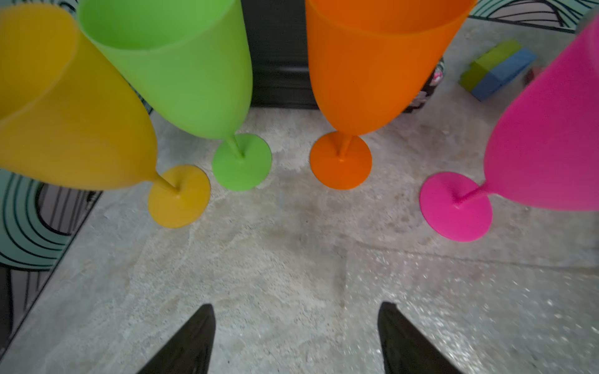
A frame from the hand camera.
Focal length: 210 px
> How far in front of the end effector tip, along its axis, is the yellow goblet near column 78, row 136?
4.8 centimeters
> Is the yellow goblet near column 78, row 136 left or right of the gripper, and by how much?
11.5 centimeters left
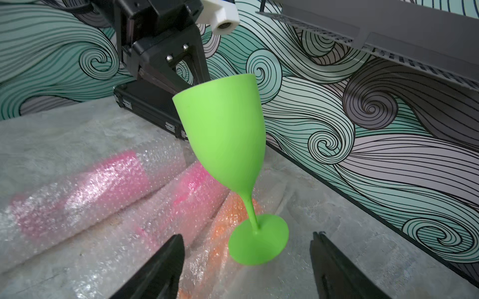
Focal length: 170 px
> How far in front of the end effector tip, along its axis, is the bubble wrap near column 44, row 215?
11.9 centimeters
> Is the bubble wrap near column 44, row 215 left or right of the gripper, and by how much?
30.0 centimeters left
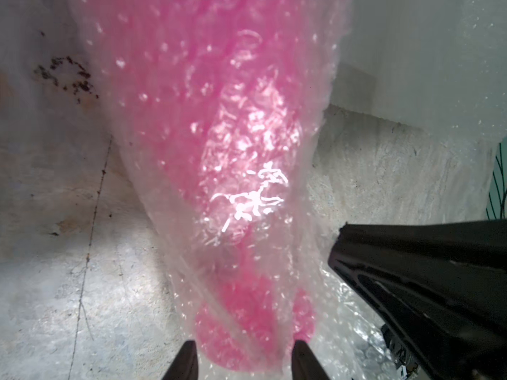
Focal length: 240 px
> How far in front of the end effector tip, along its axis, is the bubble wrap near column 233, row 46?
1.5 centimeters
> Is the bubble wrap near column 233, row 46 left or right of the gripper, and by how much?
0.3 centimeters left
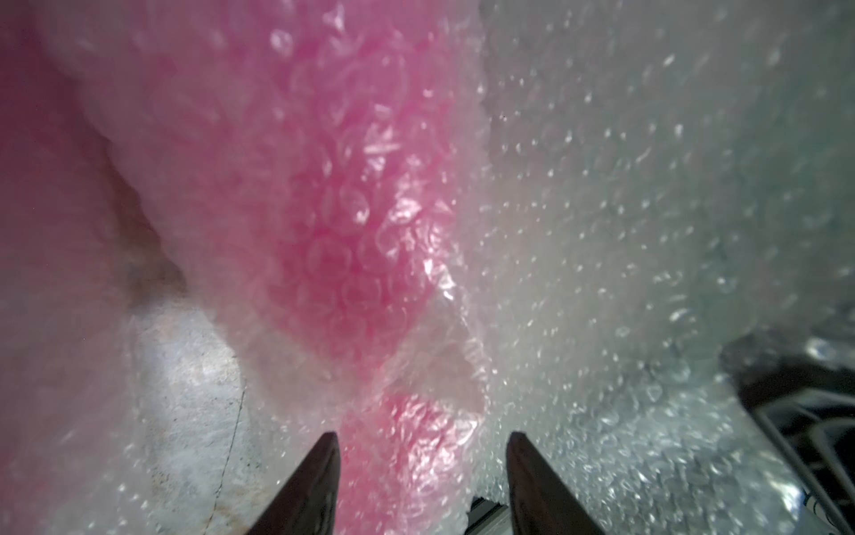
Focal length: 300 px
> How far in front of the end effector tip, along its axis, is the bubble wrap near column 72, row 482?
0.7 centimeters
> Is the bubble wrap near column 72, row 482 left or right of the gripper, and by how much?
13.6 centimeters left
